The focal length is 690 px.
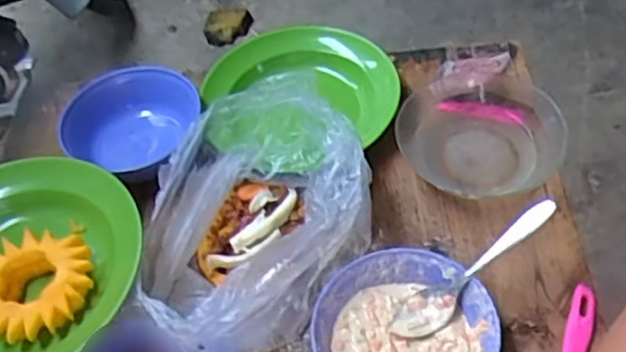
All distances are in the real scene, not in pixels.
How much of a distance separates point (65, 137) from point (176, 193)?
0.227 m

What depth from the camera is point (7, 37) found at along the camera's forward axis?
227.4cm

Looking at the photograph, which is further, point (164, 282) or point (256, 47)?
point (256, 47)

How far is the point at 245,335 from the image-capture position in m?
0.548

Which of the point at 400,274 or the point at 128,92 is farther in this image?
the point at 128,92

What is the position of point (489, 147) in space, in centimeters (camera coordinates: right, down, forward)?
(18.5, -3.0, 72.2)

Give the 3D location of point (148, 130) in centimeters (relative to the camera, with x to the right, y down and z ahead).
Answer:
(-19.9, -5.4, 83.3)

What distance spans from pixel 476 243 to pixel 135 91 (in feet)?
1.455

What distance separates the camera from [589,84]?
212.2cm

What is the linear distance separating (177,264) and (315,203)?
0.136 metres

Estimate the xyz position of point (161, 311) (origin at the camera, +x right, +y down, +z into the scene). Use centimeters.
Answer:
(-11.6, 10.4, 52.3)

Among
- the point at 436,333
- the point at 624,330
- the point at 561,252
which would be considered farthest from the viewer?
the point at 561,252

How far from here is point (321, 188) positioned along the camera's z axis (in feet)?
2.029

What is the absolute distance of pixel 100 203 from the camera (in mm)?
608

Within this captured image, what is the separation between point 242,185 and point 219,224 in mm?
51

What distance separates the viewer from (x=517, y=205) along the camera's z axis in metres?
0.687

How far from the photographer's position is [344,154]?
2.063 ft

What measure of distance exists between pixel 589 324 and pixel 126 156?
551 millimetres

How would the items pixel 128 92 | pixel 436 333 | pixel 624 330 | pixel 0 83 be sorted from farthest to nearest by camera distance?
pixel 0 83
pixel 128 92
pixel 436 333
pixel 624 330

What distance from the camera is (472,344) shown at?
0.565 m

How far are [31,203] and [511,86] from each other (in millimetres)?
498

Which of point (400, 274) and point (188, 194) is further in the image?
point (188, 194)

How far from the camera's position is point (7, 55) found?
7.550 feet
